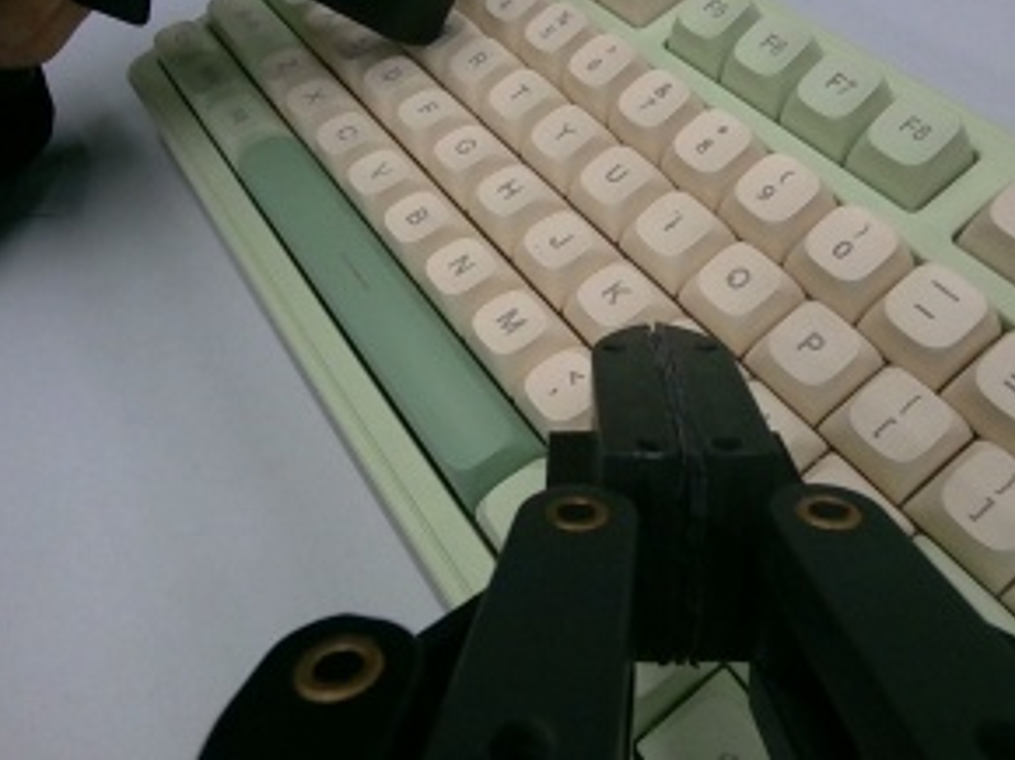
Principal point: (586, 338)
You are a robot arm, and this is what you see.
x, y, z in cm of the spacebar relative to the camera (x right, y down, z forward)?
(-2.1, 1.7, 14.0)
